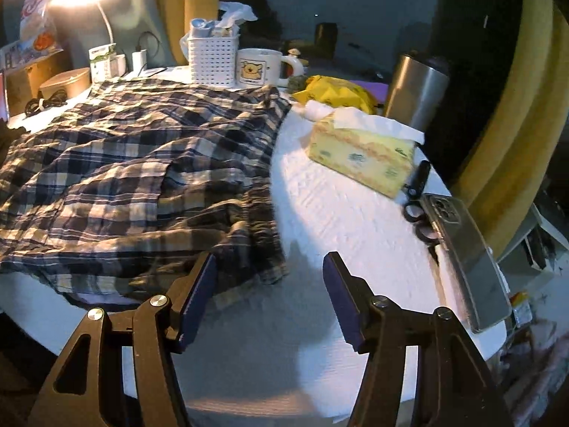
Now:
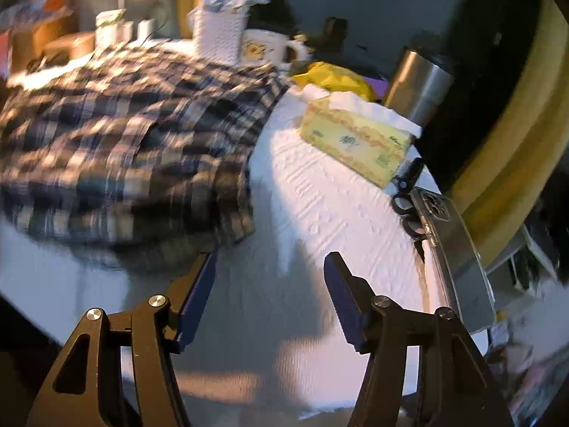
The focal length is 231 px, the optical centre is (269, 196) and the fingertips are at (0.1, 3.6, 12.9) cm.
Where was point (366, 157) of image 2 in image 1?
[375, 172]
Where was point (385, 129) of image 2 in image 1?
[390, 142]
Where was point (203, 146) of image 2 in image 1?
[222, 182]
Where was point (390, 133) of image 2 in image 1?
[395, 145]
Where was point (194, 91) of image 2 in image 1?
[201, 123]
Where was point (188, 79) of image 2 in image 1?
[192, 110]
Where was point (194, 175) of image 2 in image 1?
[233, 225]
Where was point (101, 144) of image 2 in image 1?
[119, 191]
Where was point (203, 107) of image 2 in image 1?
[214, 141]
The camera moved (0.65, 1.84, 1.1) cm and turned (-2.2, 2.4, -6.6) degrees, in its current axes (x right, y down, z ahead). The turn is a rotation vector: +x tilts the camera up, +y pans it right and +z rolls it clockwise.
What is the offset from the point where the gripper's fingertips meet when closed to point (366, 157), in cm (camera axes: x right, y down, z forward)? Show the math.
Same point in image 1: (375, 172)
Lens distortion: too large to triangulate
Depth by eye ≈ 22.6 cm
Right of the camera ≈ 10.3 cm
Down from the camera ≈ -4.1 cm
From the fingertips = (right, down, depth) − fingertips = (10.3, -4.1, 22.6) − (0.1, 3.6, 12.9) = (10.2, -7.7, 9.7) cm
Between the fingers? no
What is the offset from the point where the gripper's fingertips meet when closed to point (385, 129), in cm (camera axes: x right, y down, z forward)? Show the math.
Same point in image 1: (390, 142)
Lens distortion: too large to triangulate
Depth by eye ≈ 21.6 cm
Right of the camera ≈ 12.4 cm
Down from the camera ≈ -7.1 cm
From the fingertips = (right, down, depth) − fingertips = (12.4, -7.1, 21.6) − (0.1, 3.6, 12.9) = (12.3, -10.7, 8.7) cm
Between the fingers? no
